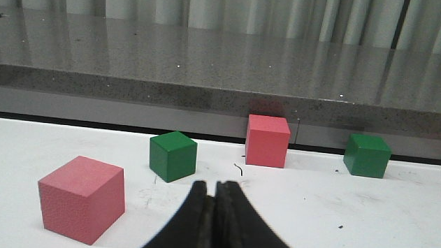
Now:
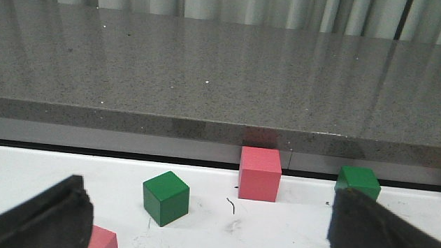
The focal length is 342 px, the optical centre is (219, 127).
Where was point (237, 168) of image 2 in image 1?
[244, 139]
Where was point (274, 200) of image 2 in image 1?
[282, 166]
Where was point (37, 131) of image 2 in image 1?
[42, 103]
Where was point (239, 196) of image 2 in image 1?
[246, 162]
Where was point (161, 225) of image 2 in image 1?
[167, 181]
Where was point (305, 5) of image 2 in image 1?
[304, 16]
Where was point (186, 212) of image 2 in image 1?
[193, 172]
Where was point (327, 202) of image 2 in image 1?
[336, 170]
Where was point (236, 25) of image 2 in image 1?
[238, 33]
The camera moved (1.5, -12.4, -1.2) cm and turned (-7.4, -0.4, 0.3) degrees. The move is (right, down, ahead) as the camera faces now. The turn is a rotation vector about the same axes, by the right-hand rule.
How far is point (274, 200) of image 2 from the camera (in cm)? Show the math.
In image 1: (282, 166)
Lens distortion: small
Without the rotation = (282, 166) rotated by (7.4, 0.4, -0.3) degrees = (284, 121)
Shift in y = 121 - 200 = -79 px
Pixels from centre = 121 - 127 = -6 px
Depth = (focal length × move down - pixels from centre × move ahead) / shift = (342 × (-12.4) - (-6) × (-1.2)) / (-79) = (-4240.8 - 7.2) / (-79) = -4248 / (-79) = 53.8 cm
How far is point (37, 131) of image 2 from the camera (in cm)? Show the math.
In image 1: (42, 103)
Lens distortion: small
Without the rotation = (42, 103) rotated by (7.4, 0.4, -0.3) degrees = (42, 59)
Shift in y = 59 - 131 = -72 px
Pixels from centre = 59 - 127 = -68 px
Depth = (focal length × move down - pixels from centre × move ahead) / shift = (342 × (-12.4) - (-68) × (-1.2)) / (-72) = (-4240.8 - 81.6) / (-72) = -4322.4 / (-72) = 60.0 cm
